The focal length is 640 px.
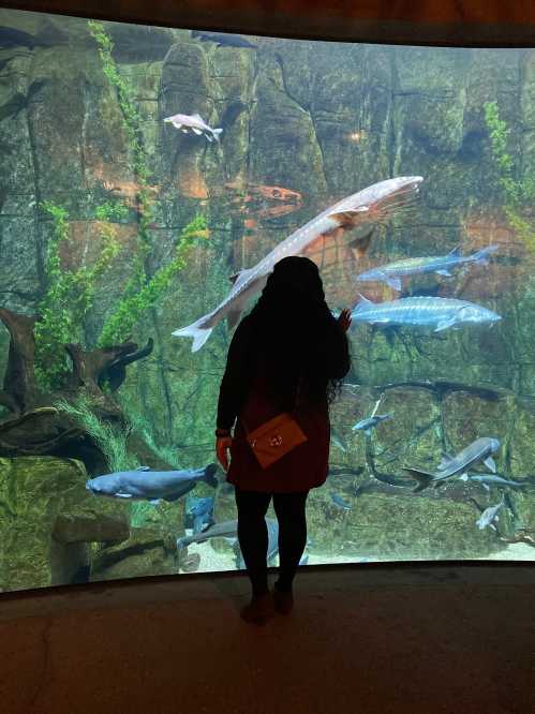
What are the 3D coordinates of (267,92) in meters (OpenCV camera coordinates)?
(0.00, -4.07, 9.84)

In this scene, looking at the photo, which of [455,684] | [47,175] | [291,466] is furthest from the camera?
[47,175]

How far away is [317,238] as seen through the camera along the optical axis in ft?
14.3

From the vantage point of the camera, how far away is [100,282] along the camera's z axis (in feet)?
28.2

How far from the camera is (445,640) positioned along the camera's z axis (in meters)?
2.14

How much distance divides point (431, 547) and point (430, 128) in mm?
6879

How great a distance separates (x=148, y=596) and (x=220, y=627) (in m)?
0.42

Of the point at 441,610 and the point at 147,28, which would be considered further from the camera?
the point at 147,28

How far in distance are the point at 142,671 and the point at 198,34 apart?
9146 mm

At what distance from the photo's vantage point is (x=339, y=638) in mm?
2148

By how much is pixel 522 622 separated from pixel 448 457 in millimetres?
4053

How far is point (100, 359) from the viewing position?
5781 mm

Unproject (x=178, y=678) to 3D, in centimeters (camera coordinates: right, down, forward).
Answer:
(-26, 95, 189)

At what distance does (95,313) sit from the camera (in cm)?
872

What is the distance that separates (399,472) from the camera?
9.09 m

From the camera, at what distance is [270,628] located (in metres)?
2.23

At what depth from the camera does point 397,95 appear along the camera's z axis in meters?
10.9

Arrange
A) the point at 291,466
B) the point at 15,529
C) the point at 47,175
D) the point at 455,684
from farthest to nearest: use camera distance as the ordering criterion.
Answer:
the point at 47,175
the point at 15,529
the point at 291,466
the point at 455,684

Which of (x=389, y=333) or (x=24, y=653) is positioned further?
(x=389, y=333)

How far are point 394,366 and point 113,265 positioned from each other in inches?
181

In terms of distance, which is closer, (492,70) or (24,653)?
(24,653)

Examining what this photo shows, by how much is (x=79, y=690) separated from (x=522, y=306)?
9529 millimetres

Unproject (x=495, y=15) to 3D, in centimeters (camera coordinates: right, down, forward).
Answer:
(99, -147, 276)
